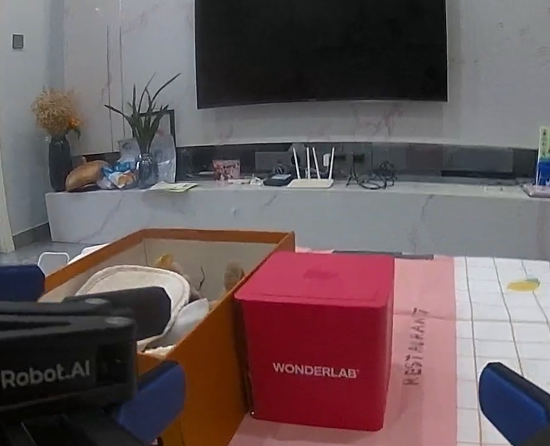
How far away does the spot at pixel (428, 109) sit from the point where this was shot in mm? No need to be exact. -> About 1932 mm
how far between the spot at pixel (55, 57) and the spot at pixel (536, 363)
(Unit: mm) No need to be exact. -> About 2986 mm
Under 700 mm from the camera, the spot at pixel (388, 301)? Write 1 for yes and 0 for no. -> 1
